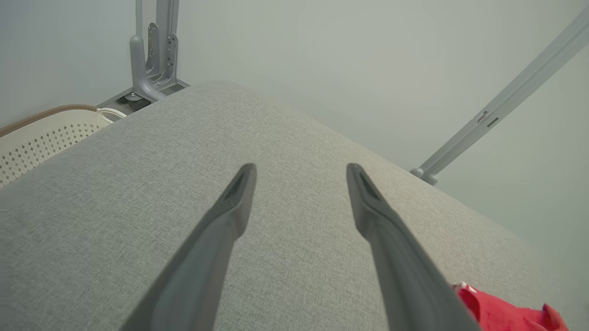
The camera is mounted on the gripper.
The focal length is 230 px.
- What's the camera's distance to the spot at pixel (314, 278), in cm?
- 23.3 centimetres
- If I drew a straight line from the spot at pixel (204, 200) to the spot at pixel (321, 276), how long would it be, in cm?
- 15.2 centimetres
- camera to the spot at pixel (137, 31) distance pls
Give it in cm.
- 62.8 centimetres
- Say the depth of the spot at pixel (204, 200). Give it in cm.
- 24.9 centimetres
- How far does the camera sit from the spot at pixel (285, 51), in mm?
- 689 millimetres
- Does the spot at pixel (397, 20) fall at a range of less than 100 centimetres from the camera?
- yes
